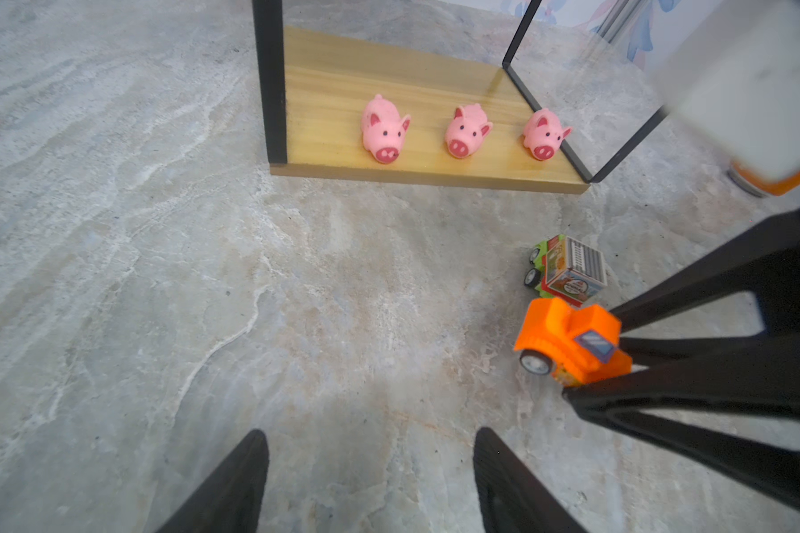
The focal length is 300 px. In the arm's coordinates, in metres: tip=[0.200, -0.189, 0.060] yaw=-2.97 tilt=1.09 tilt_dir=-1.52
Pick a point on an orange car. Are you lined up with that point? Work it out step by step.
Orange car: pixel (567, 342)
Spot straight below the gripper: (344, 461)
Offset right in the picture ≈ 0.080 m
Offset up in the picture ≈ 0.035 m
Picture right, in the arm's axes = (cos(yaw), sin(yaw)) = (cos(-2.97), sin(-2.97)) = (-0.985, -0.171)
Picture up, in the arm's axes = (-sin(yaw), cos(yaw)) = (0.171, -0.985)
Move = offset right · picture right + offset up · picture up = 0.080 · (-0.985, -0.171) + 0.035 · (0.171, -0.985) = (-0.073, -0.048) m
New position = tip + move = (0.200, -0.189) + (-0.073, -0.048) = (0.127, -0.237) m
Distance to move = √((-0.073)² + (-0.048)²) = 0.087 m
Lined up (within 0.02 m)? 0.087 ≥ 0.02, so no
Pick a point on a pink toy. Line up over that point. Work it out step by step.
Pink toy: pixel (382, 125)
Spot straight below the gripper: (344, 461)
Offset right in the picture ≈ 0.014 m
Offset up in the picture ≈ 0.190 m
Picture right, in the arm's axes = (cos(yaw), sin(yaw)) = (cos(-2.97), sin(-2.97)) = (-0.985, -0.171)
Picture up, in the arm's axes = (-sin(yaw), cos(yaw)) = (0.171, -0.985)
Move = offset right · picture right + offset up · picture up = 0.014 · (-0.985, -0.171) + 0.190 · (0.171, -0.985) = (0.019, -0.190) m
New position = tip + move = (0.200, -0.189) + (0.019, -0.190) = (0.219, -0.379) m
Distance to move = √(0.019² + (-0.190)²) = 0.191 m
Lined up before the move (within 0.02 m)? 0.191 ≥ 0.02, so no
